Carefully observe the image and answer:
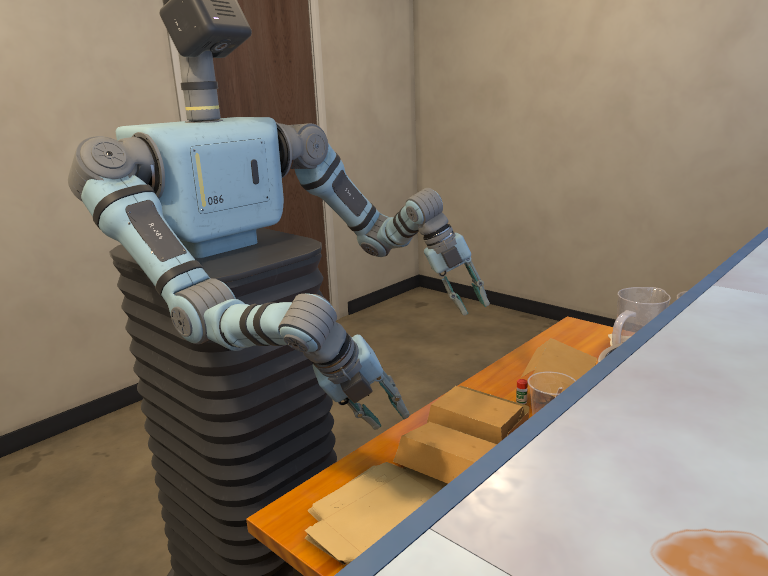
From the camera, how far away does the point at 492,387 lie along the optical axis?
1.350 m

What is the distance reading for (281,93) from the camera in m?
3.180

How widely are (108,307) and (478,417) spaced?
6.980ft

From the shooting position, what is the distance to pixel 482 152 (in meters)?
3.707

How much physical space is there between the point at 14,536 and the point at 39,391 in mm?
694

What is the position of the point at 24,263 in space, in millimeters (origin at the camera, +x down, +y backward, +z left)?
(-99, -2423, 1452)

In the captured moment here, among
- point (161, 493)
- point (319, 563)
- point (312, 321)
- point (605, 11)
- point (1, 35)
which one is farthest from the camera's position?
point (605, 11)

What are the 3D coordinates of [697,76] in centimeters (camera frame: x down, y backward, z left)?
(-98.8, -280.3, -146.5)

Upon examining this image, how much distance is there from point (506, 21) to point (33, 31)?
235.7 centimetres

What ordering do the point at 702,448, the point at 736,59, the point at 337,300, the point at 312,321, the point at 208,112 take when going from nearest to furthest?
the point at 702,448, the point at 312,321, the point at 208,112, the point at 736,59, the point at 337,300

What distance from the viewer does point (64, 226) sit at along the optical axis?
2507 mm

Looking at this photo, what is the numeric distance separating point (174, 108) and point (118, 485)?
1.648 meters

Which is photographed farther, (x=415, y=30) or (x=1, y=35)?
(x=415, y=30)

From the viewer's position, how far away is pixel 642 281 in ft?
10.620

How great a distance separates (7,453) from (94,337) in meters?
0.574

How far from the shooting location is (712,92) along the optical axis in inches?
109.39

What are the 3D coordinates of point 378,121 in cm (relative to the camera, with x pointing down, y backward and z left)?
(-103.9, -374.2, 3.4)

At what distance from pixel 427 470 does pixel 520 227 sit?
9.291 ft

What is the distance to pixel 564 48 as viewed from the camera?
3.192 metres

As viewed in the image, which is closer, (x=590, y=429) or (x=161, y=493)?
(x=590, y=429)

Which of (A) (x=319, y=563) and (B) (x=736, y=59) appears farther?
(B) (x=736, y=59)

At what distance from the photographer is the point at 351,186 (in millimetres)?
1352

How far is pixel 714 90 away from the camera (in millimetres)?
2771
